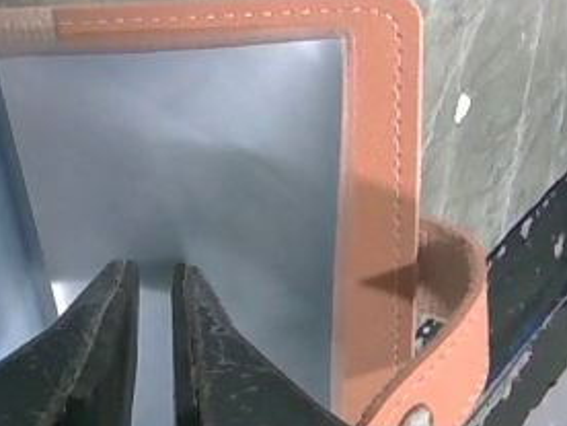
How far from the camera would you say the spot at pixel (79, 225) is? Around 15.2 cm.
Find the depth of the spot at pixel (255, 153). I'd estimate 13.5 cm.
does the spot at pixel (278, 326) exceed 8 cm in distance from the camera yep
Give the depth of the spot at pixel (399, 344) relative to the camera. Depth: 14.1 cm.
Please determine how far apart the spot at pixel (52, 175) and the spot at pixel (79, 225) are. I get 1.1 cm.
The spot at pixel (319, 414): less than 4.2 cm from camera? nope
